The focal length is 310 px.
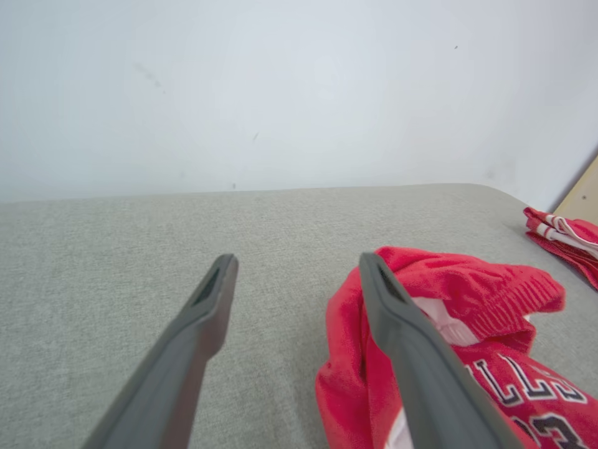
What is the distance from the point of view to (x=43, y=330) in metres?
0.16

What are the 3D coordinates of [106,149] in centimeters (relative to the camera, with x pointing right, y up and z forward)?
(-28.6, 11.1, 44.1)

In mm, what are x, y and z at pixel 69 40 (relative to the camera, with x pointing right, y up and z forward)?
(-281, 226, 349)

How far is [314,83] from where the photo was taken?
1.700 ft

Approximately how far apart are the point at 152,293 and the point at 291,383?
0.11m

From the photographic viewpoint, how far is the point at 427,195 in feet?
1.50

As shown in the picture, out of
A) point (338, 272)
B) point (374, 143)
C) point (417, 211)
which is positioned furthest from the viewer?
point (374, 143)

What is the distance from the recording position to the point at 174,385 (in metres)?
0.06

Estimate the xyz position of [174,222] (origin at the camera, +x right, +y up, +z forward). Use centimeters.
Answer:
(-11.2, 0.2, 27.3)

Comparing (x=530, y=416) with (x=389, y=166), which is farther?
(x=389, y=166)

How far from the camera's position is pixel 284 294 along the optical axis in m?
0.22

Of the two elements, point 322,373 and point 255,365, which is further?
point 255,365

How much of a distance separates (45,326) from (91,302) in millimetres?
26

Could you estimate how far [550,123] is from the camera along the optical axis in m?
0.87

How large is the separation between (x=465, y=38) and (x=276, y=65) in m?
0.40

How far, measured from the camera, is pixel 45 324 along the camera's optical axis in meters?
0.17

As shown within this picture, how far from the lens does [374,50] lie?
0.53 meters

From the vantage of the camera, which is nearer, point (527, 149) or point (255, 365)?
point (255, 365)

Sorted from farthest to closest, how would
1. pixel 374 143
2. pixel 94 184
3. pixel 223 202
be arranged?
pixel 374 143
pixel 94 184
pixel 223 202

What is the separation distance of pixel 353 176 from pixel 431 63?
26.8cm

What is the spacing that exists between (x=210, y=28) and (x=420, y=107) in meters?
0.45

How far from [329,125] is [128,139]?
34.5cm

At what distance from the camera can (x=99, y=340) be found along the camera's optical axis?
0.548ft
